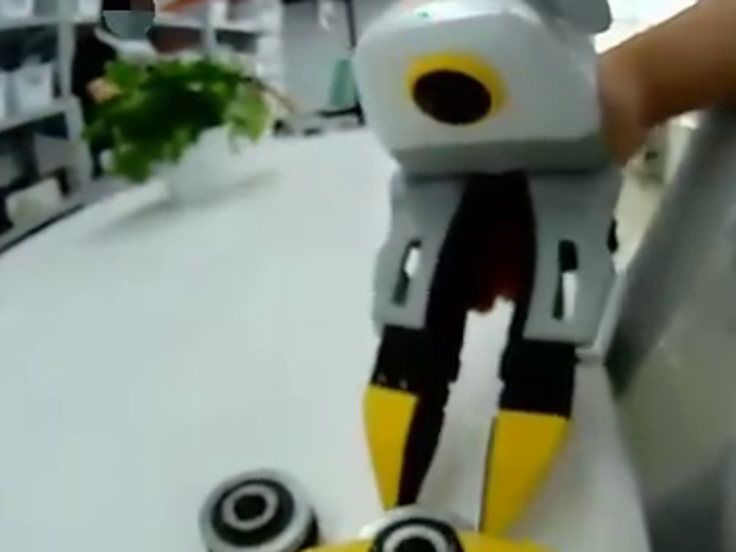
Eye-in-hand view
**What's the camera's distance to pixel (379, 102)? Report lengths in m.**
I'd say 0.113 m.

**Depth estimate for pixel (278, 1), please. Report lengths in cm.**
About 400.3 cm from the camera.

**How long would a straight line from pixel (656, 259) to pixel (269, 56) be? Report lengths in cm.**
Straight line: 456.5 cm.

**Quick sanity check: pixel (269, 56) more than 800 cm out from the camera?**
no

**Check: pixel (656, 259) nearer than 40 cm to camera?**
yes

